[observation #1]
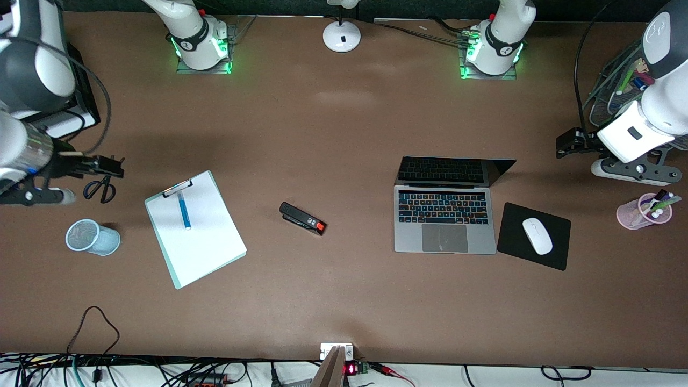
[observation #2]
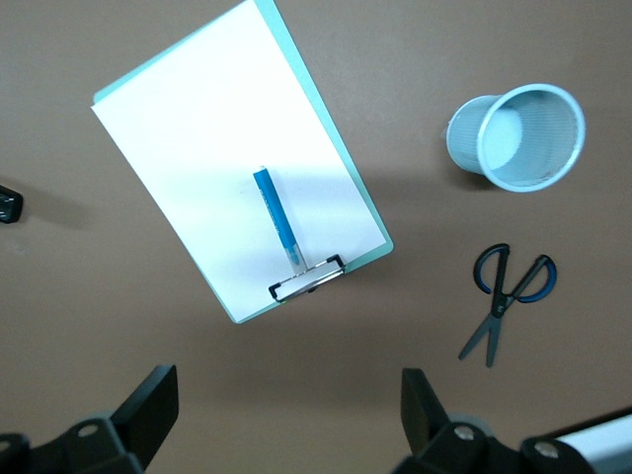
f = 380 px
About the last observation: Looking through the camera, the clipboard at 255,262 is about 18 inches away.
